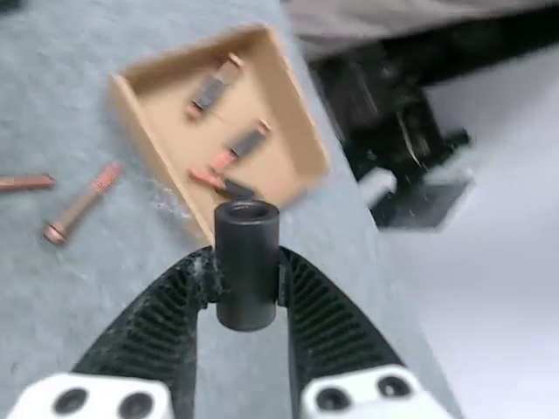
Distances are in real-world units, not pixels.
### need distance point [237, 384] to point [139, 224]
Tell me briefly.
Approximately 7.0 inches.

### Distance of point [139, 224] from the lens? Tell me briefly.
12.9 inches or so.

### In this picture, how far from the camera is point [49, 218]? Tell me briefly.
Around 11.4 inches.

